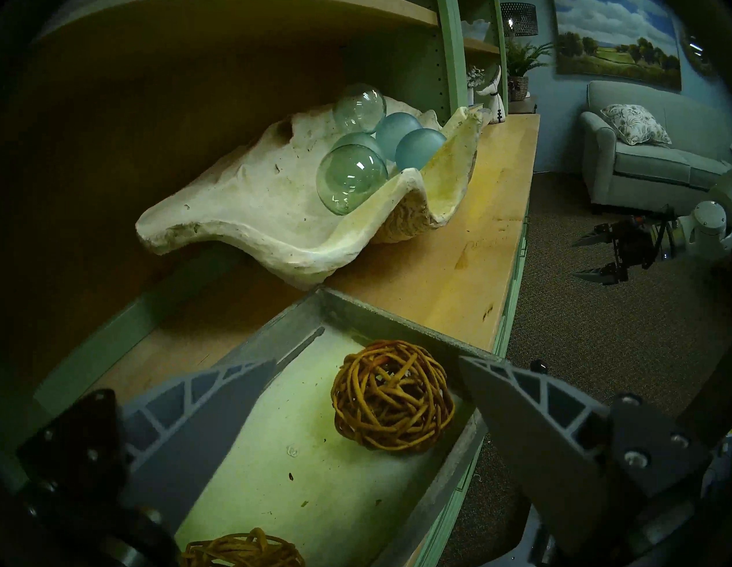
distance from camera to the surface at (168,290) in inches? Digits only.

16.0

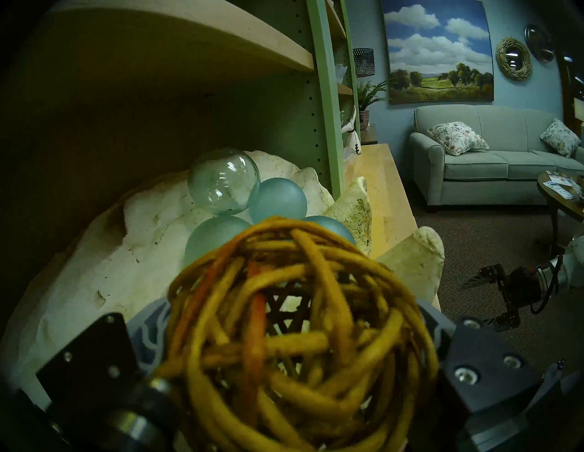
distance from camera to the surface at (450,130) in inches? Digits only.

70.5

